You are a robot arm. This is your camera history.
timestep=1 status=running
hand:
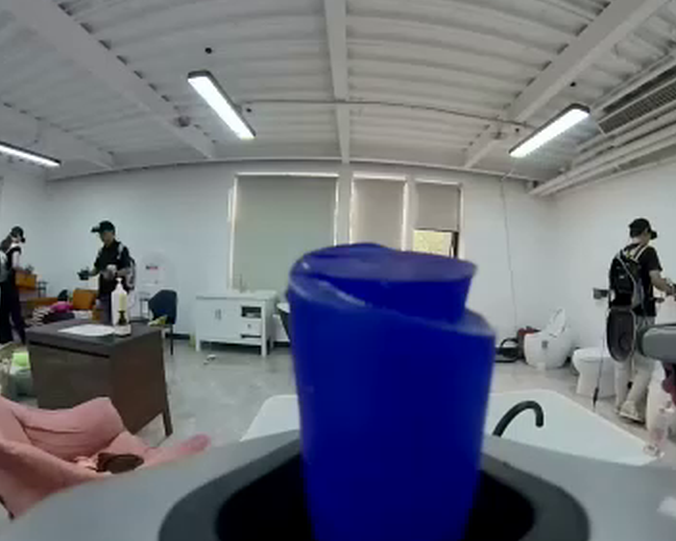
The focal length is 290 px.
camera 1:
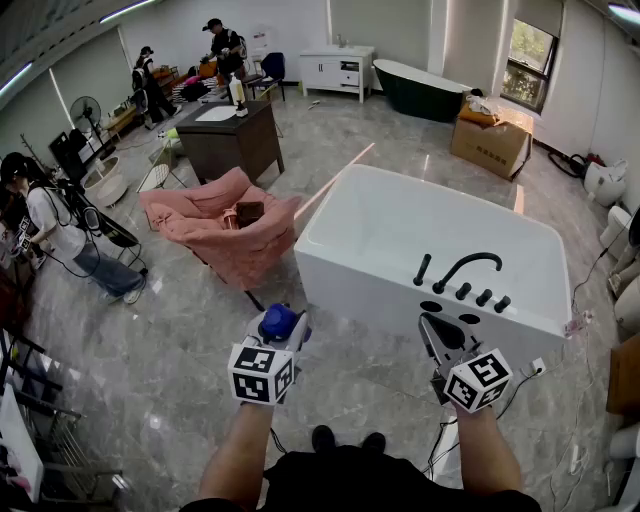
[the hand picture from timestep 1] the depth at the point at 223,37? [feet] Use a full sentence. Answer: Relative to the camera, the point at 223,37 sits at a depth of 6.3 feet.
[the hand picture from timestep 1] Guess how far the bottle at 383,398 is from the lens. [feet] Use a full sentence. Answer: From where the picture was taken, the bottle at 383,398 is about 0.2 feet away.
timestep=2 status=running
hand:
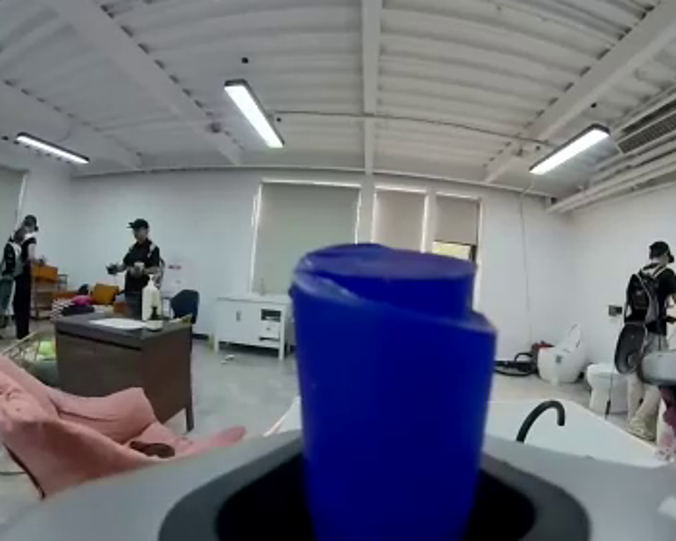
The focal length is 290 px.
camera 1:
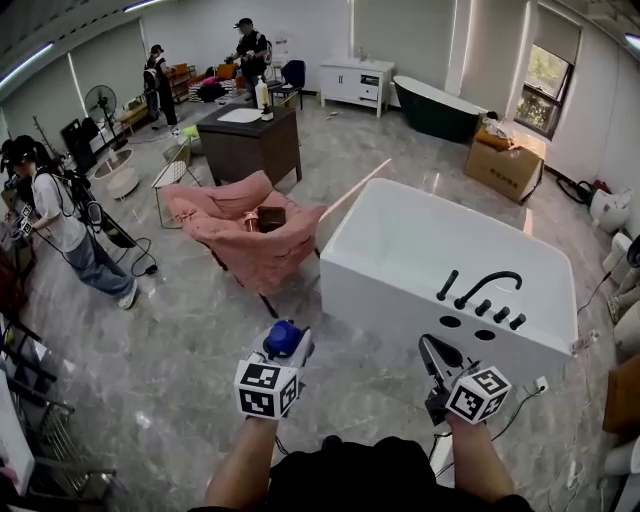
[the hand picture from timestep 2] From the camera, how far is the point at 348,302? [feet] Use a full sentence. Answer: The distance between the lens and the point at 348,302 is 0.2 feet.
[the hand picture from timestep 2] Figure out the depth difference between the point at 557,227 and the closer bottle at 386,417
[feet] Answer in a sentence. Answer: The depth of the point at 557,227 minus the depth of the bottle at 386,417 comes out to 13.1 feet.
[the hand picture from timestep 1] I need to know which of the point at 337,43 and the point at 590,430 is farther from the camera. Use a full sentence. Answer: Comparing the point at 590,430 and the point at 337,43, the more distant object is the point at 337,43.
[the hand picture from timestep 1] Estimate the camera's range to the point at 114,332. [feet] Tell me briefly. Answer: The depth of the point at 114,332 is 4.9 feet.
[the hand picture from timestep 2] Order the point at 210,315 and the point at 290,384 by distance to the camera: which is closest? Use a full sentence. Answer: Between the point at 290,384 and the point at 210,315, the nearer to the camera turns out to be the point at 290,384.
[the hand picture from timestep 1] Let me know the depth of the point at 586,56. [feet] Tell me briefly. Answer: The scene depth at the point at 586,56 is 4.4 feet.
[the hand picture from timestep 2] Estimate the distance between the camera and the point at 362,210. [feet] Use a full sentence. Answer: Along the camera's viewing axis, the point at 362,210 is 14.4 feet out.
